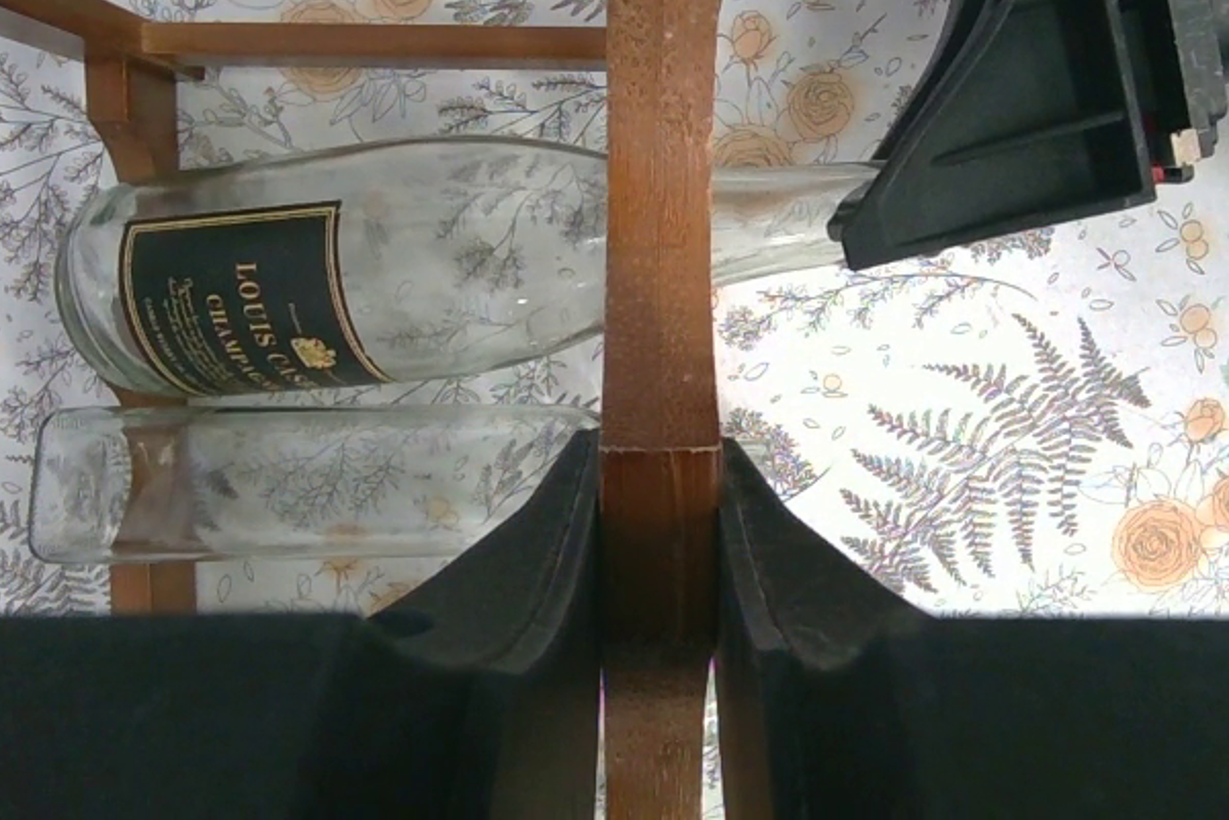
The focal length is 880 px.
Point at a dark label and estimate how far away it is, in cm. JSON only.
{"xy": [230, 285], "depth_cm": 28.2}
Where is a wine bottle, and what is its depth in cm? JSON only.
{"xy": [363, 265], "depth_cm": 28.7}
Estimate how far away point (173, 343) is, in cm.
28.8
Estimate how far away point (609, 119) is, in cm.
11.6
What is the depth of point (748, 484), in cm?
11.5
